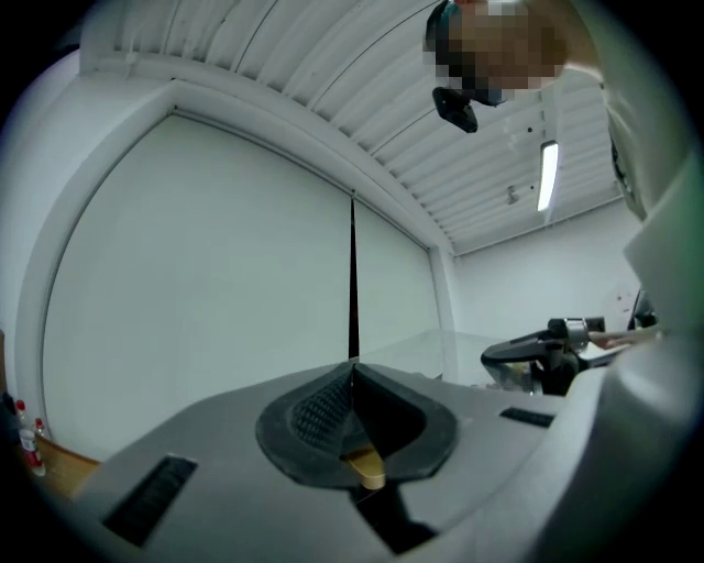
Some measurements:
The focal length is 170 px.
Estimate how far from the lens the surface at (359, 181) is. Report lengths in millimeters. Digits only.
1510
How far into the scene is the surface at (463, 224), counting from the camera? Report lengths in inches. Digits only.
100.0
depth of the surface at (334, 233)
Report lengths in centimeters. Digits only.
132.1
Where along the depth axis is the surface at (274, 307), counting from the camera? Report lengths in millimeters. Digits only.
850
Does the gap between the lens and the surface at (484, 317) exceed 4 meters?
Nope
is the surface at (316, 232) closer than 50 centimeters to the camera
Nope
